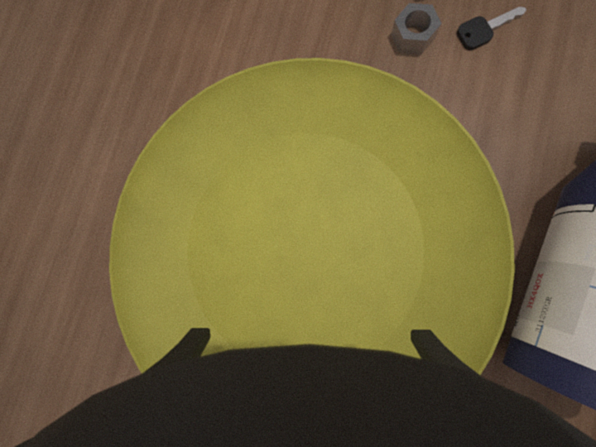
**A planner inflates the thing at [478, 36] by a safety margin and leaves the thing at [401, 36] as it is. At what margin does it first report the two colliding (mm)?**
14

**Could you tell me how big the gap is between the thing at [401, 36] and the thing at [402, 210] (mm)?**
36

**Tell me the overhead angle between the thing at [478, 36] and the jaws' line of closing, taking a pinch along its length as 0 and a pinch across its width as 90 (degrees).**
23

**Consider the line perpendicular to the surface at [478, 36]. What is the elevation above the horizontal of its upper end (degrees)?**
90

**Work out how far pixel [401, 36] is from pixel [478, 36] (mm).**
52

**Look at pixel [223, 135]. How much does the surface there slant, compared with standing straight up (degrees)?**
66

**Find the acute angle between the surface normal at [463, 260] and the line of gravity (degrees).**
25

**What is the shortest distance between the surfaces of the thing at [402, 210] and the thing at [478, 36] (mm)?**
61

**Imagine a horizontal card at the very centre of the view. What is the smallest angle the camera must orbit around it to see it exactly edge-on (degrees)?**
80

